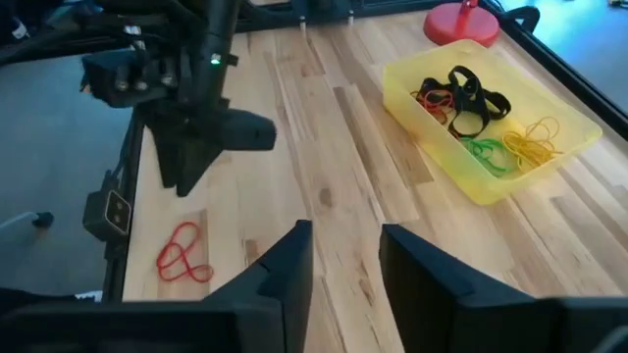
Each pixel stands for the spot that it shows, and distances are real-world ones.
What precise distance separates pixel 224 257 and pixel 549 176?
17.70 inches

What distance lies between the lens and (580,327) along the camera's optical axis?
0.036 meters

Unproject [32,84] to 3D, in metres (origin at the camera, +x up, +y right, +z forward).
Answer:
(0.578, -1.793, 1.962)

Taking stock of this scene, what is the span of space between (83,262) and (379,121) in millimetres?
1384

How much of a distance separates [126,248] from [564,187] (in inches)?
22.48

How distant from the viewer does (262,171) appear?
1.473ft

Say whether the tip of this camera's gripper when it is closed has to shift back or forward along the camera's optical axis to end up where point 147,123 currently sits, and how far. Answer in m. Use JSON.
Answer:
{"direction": "forward", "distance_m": 0.147}

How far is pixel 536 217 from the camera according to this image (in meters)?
0.403

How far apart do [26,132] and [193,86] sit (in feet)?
6.986

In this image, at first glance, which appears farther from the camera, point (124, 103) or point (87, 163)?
point (87, 163)

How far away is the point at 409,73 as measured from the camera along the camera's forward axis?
0.512 meters

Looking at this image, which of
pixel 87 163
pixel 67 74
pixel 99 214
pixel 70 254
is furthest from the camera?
pixel 67 74

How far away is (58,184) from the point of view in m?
1.512

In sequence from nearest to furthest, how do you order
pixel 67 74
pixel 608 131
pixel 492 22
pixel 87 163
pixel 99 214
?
pixel 99 214
pixel 608 131
pixel 492 22
pixel 87 163
pixel 67 74

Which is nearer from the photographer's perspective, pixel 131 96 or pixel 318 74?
pixel 131 96

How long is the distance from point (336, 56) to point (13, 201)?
170.3cm

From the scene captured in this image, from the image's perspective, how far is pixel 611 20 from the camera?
2422 millimetres

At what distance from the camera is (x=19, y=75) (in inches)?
79.57

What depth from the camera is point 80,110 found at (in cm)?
183.1

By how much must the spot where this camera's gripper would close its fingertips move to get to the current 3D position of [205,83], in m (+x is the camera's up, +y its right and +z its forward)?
(0.088, -0.096, 0.126)

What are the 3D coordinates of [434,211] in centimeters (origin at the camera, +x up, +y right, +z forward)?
(-4.3, 14.6, 41.0)

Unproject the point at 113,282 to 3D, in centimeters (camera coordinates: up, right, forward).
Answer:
(-11.8, -23.3, 35.4)

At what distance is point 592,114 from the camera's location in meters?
0.518

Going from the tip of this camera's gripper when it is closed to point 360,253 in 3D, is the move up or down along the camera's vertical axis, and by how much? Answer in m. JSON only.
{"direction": "down", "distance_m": 0.071}

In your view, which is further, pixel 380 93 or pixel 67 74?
pixel 67 74

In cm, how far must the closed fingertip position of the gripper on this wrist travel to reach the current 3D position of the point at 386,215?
30.7

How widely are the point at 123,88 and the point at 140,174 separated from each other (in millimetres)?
249
